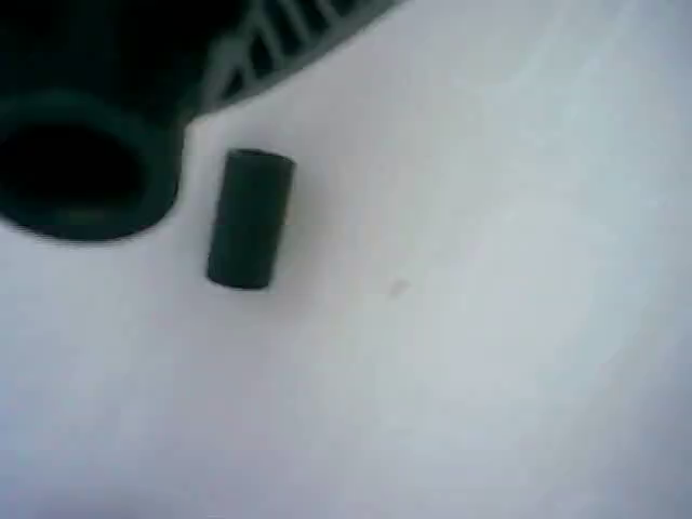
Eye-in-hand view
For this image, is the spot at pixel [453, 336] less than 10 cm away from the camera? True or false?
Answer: False.
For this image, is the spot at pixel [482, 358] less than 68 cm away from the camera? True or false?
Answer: True.
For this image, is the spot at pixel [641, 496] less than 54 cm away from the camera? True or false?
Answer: True.
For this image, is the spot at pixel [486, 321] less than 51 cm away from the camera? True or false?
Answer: True.
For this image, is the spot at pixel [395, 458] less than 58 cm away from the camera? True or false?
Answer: True.
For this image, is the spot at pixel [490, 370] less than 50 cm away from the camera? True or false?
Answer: True.
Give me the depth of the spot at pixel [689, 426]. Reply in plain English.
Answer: 25.5 cm from the camera.
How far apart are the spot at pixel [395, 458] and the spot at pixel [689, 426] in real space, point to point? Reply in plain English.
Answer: Around 15.4 cm.
